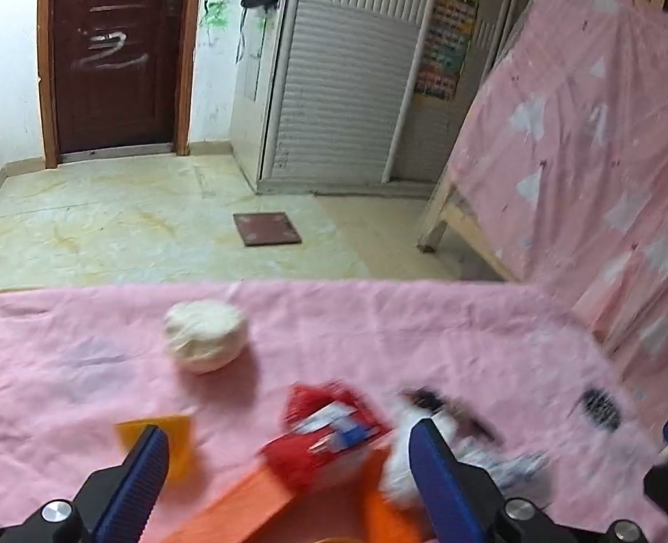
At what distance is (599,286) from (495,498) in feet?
4.54

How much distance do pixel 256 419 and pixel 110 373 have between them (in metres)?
0.10

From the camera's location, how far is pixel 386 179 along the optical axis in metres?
2.37

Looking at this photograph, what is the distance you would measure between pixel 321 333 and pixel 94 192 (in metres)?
2.02

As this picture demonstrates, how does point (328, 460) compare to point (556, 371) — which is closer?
point (328, 460)

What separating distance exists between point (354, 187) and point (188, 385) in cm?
215.6

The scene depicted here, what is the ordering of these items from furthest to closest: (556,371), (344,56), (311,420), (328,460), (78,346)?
(344,56) → (556,371) → (78,346) → (311,420) → (328,460)

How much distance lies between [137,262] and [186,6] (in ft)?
5.00

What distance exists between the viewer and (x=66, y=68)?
1754 mm

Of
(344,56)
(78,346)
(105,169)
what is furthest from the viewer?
(105,169)

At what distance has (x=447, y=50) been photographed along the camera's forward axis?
2.02 metres

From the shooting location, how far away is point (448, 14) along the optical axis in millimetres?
1879

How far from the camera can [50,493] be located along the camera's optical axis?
149mm

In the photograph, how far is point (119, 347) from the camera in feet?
0.78

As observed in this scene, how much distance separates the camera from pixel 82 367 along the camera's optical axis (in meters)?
0.22

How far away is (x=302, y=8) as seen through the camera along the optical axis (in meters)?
1.57

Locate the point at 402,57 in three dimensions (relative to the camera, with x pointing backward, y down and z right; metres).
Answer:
(-1.912, -1.125, 0.382)

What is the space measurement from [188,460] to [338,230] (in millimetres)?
1806

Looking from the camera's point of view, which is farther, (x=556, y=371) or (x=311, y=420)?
(x=556, y=371)

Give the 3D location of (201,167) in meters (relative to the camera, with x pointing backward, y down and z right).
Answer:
(-2.257, -0.625, -0.758)

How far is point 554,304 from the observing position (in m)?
0.40

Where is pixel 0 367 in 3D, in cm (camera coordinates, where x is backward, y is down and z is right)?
(-19.6, 5.6, -21.7)

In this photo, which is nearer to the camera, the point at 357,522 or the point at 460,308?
the point at 357,522
